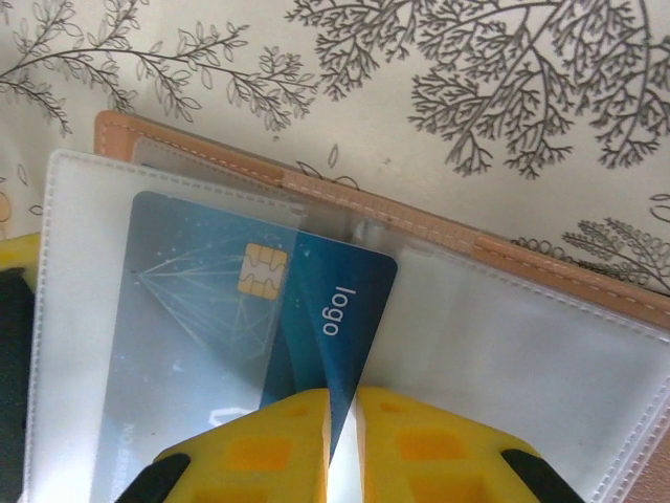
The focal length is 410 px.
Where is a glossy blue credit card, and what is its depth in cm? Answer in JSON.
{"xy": [245, 313], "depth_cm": 9.1}
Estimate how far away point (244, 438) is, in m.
0.069
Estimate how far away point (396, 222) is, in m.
0.088
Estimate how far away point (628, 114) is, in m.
0.072
